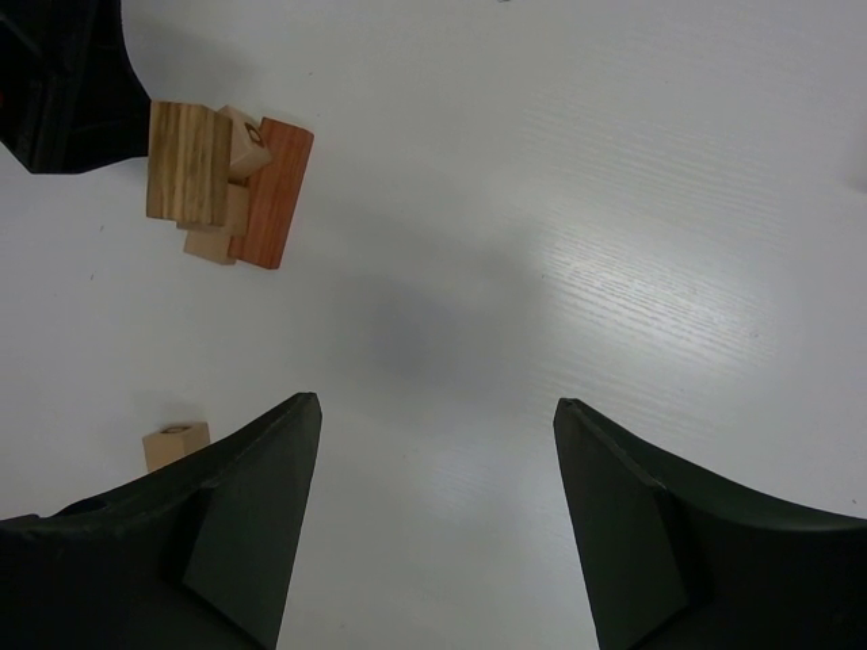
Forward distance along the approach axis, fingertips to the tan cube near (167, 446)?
0.090 m
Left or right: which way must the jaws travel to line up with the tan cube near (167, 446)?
Left
